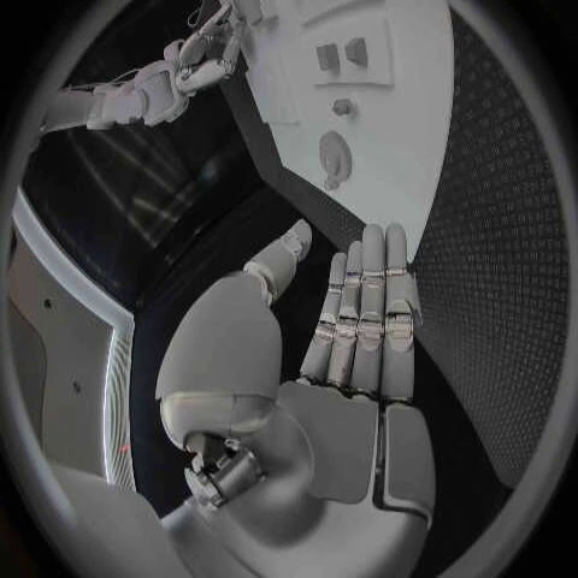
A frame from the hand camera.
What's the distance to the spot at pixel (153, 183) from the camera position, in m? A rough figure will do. Maybe 1.08 meters.
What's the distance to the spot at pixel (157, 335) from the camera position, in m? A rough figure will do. Maybe 1.12 meters.
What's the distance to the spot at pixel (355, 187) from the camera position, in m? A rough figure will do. Maybe 0.21 meters.
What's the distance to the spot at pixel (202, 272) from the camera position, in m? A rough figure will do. Maybe 1.31 meters.
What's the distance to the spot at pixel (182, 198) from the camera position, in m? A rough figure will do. Maybe 1.32 meters.
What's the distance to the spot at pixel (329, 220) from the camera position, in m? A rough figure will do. Maybe 0.35 meters.
